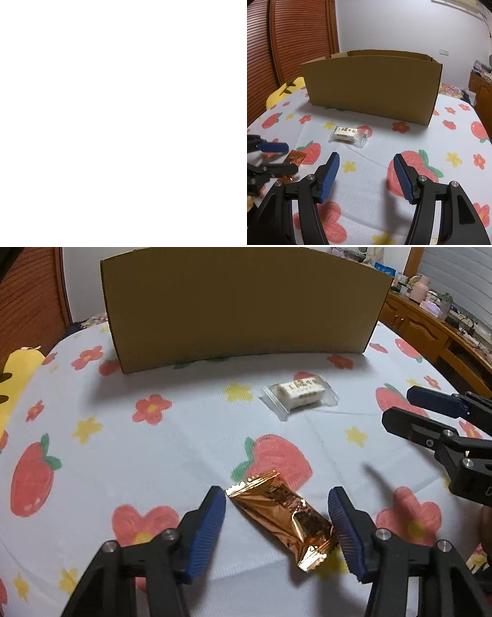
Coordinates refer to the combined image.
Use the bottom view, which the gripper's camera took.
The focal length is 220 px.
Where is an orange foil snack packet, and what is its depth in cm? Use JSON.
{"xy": [286, 517], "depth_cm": 11.1}
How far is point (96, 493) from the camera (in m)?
0.10
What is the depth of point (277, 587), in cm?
9.5
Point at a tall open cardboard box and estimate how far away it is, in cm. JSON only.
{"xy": [242, 308], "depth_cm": 17.5}
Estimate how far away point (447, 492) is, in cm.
15.1
